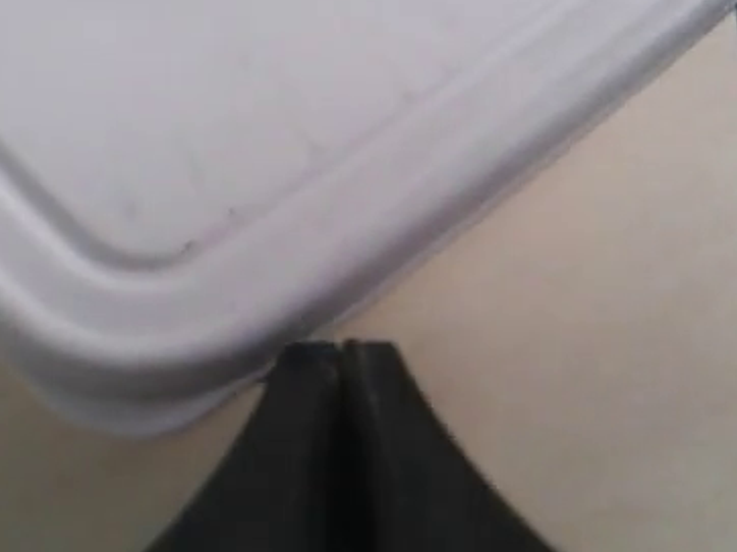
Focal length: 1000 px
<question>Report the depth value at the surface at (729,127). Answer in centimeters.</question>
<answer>I'd say 21.1 centimeters.</answer>
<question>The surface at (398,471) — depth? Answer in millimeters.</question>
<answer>Somewhere near 89 millimeters.</answer>
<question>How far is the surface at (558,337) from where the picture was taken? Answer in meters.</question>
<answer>I'd estimate 0.192 meters.</answer>
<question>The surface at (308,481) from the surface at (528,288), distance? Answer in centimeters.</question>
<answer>11.3 centimeters</answer>
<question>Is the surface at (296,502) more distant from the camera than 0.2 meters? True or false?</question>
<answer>False</answer>
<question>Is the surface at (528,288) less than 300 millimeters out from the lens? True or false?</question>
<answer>True</answer>
